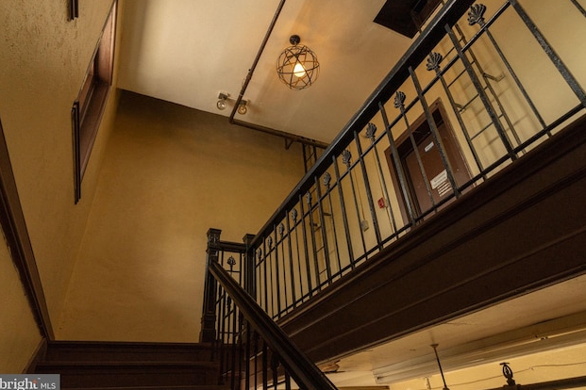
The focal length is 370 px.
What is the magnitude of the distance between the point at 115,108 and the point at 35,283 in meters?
3.54

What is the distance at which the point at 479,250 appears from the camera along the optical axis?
3.82 ft

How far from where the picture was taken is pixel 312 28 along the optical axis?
3.91 metres

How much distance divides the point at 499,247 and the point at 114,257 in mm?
4158

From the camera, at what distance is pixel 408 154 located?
175 inches

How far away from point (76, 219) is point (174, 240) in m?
1.40

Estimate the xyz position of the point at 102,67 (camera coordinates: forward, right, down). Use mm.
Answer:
(3578, -1820, -1222)

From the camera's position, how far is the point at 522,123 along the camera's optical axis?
9.75 ft

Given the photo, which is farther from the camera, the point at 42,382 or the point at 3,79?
the point at 42,382

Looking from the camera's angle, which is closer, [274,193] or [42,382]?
[42,382]

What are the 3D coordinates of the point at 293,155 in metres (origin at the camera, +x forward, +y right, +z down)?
(6.41, 0.00, -0.67)

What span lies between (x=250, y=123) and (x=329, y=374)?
3.69 meters

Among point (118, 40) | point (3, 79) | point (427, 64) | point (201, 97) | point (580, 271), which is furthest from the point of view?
point (201, 97)

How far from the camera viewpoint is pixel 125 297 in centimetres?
412

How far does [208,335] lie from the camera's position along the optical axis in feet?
10.0

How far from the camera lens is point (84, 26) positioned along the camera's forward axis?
2317mm

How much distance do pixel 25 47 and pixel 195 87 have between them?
3078 mm

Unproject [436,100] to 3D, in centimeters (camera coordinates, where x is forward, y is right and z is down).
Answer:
(387, 150, -99)

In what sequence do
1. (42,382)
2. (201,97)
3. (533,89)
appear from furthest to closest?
(201,97), (533,89), (42,382)

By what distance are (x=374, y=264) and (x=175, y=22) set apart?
3.24 meters

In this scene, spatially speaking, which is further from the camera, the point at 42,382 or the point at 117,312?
the point at 117,312

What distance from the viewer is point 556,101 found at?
2745mm

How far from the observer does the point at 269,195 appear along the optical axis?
5.73 m
